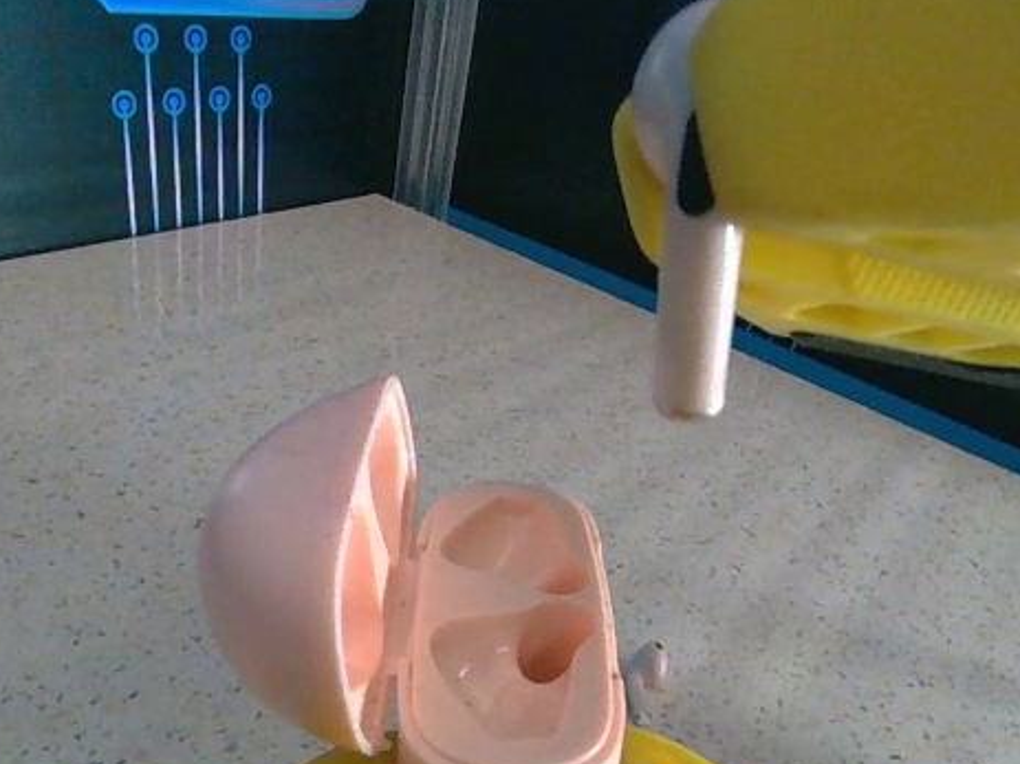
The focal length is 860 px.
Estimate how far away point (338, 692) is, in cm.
6.5
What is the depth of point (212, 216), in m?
0.639
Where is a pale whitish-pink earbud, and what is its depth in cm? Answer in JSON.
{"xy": [695, 324], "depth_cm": 6.8}
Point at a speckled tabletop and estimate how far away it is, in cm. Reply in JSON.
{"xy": [53, 456], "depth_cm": 37.5}
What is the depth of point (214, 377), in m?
0.453
